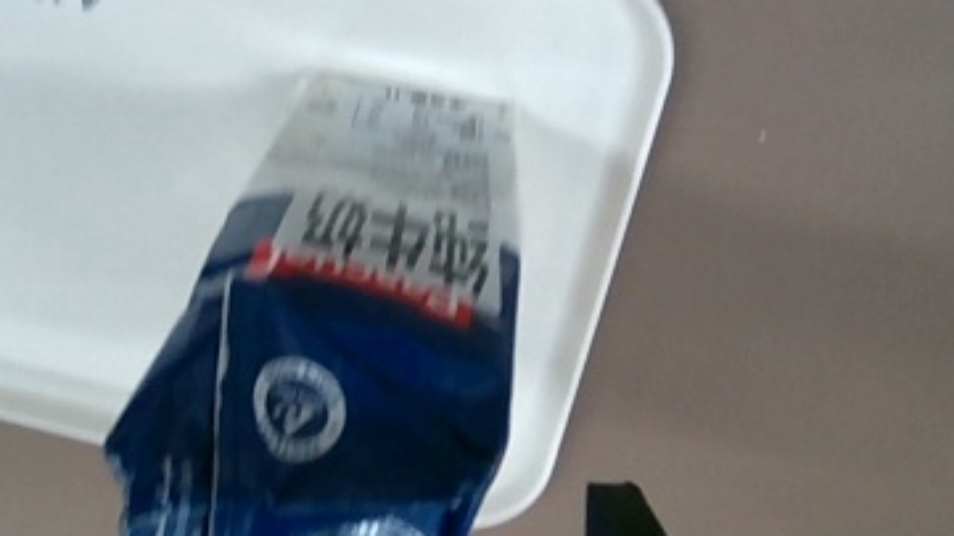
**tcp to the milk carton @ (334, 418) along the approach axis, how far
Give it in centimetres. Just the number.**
1.3

